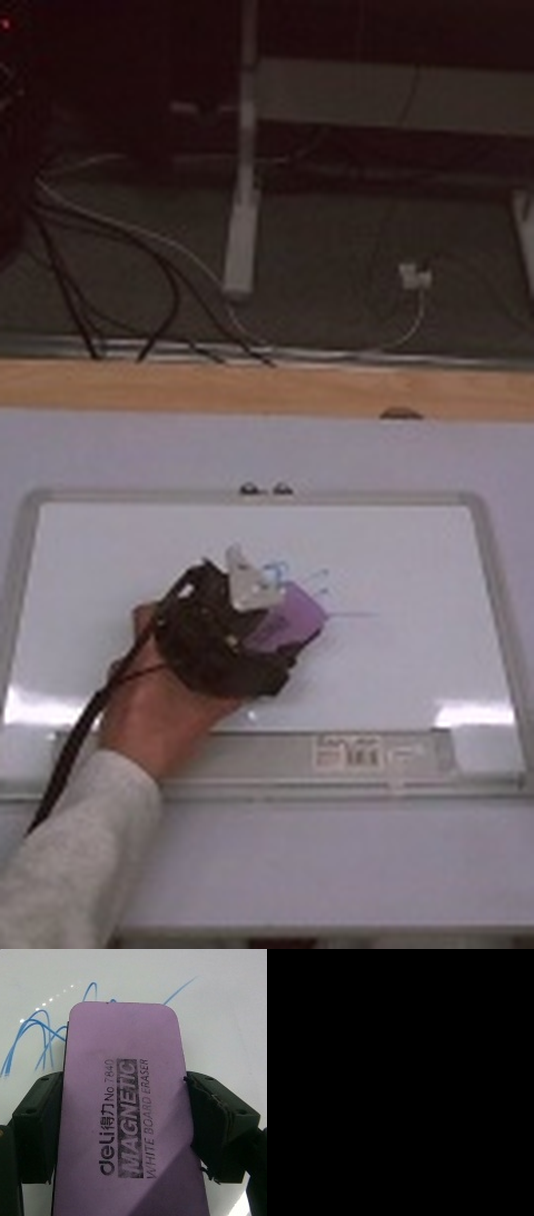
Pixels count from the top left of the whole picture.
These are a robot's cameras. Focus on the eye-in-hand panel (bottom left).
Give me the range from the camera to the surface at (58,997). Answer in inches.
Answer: The surface at (58,997) sits about 5.9 in away.
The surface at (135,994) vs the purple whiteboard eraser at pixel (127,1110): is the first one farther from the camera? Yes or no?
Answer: Yes
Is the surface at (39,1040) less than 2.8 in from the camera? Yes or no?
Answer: No
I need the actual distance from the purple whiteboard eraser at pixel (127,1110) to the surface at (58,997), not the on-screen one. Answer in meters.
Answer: Approximately 0.105 m.
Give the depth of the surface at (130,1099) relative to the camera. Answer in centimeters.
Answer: It's about 8.5 cm away.
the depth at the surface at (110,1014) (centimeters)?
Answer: 9.9 cm, roughly.
